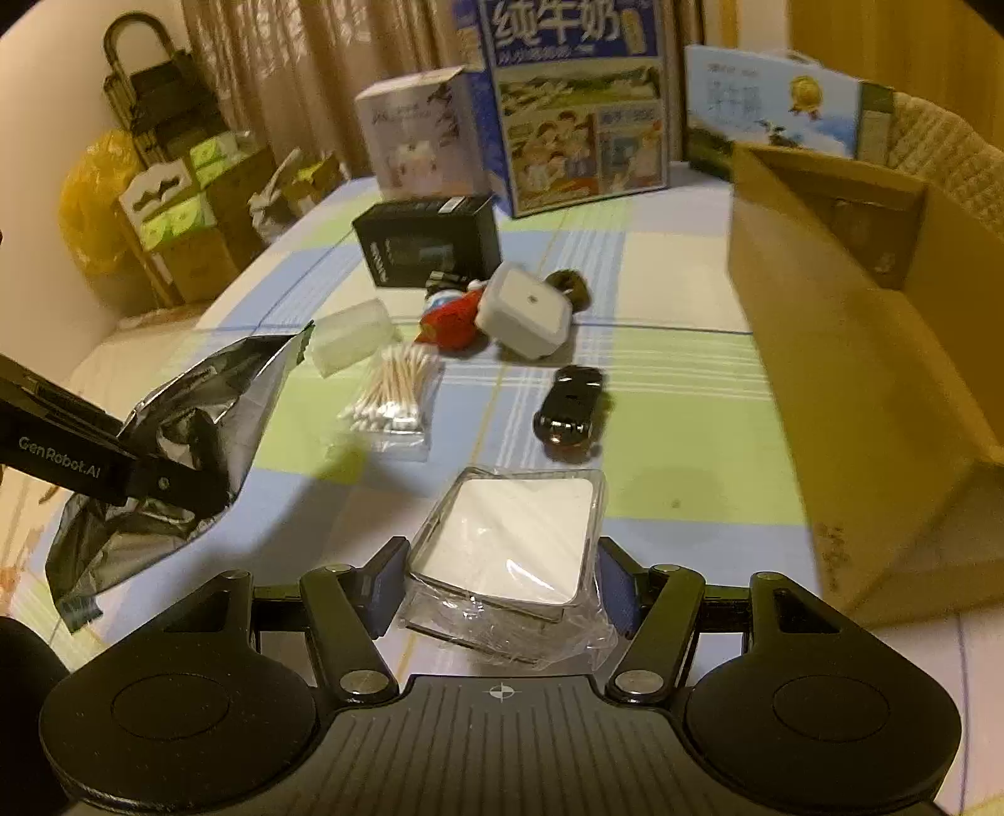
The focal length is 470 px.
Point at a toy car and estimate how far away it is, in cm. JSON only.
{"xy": [568, 405], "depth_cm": 27.0}
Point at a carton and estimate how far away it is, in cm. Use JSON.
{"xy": [879, 388], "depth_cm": 13.5}
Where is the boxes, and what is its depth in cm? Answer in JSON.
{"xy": [576, 107], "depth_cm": 42.5}
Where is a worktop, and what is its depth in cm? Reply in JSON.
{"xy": [678, 434], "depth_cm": 27.0}
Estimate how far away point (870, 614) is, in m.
0.152
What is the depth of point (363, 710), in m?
0.051
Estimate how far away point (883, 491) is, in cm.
13.2
